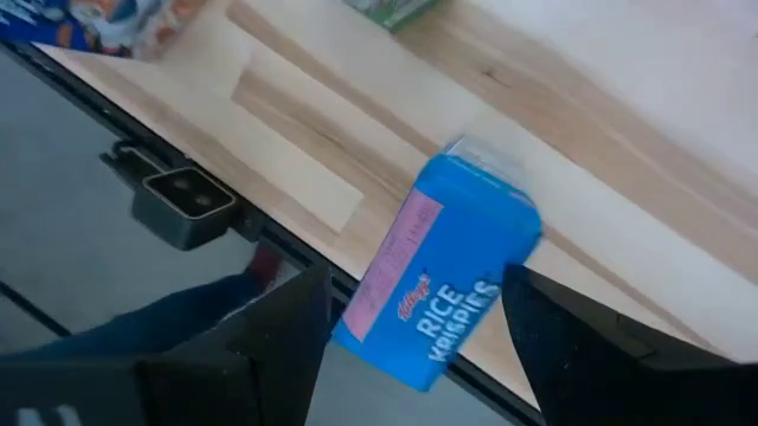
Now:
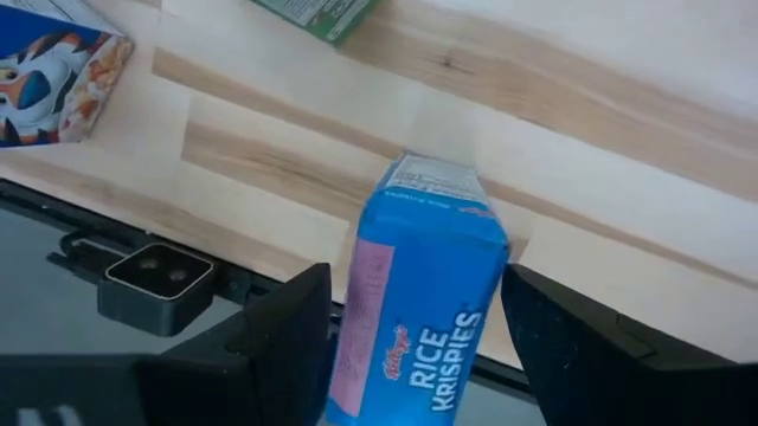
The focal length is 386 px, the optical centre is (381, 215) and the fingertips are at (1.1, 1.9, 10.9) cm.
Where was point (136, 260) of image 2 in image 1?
[171, 178]
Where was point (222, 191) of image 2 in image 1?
[259, 136]
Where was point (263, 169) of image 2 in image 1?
[299, 127]
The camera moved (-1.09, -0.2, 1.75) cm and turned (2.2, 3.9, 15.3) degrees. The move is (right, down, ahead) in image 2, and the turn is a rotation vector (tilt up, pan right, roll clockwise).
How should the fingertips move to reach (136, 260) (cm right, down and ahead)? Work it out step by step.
Match in image 1: (171, 178)
Lens distortion: small
Without the rotation = (171, 178) rotated by (-2.2, -3.9, -15.3) degrees = (135, 254)
Disparity in y = 254 - 260 = -6 px, too small to triangulate
Estimated depth ≈ 21.6 cm
Right of the camera ≈ -13.9 cm
Down from the camera ≈ 2.6 cm
Offset = (right, down, depth) - fingertips = (-13.9, 2.6, 21.6) - (1.1, 1.9, 10.9) = (-15.0, 0.7, 10.7) cm
Would the fingertips close on that exact spot? no
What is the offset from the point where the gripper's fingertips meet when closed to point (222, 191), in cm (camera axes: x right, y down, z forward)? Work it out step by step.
Match in image 1: (259, 136)
Lens distortion: small
Without the rotation = (259, 136) rotated by (-2.2, -3.9, -15.3) degrees = (215, 188)
Disparity in x = 215 - 222 = -7 px, too small to triangulate
Estimated depth ≈ 23.5 cm
Right of the camera = (x - centre x) × depth / focal length = (222 - 381) × 23.5 / 386 = -9.7 cm
Down from the camera = (y - centre y) × depth / focal length = (191 - 215) × 23.5 / 386 = -1.5 cm
Offset = (right, down, depth) - fingertips = (-9.7, -1.5, 23.5) - (1.1, 1.9, 10.9) = (-10.8, -3.4, 12.6) cm
Would the fingertips close on that exact spot? no
